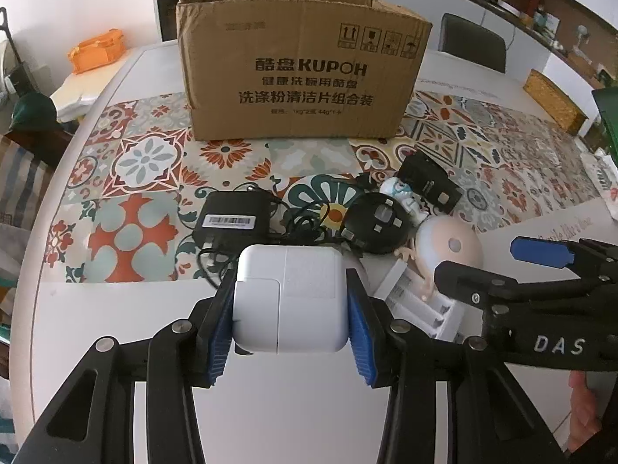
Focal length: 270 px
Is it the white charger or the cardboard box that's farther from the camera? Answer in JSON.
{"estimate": "cardboard box"}
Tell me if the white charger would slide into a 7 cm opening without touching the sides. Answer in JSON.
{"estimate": true}
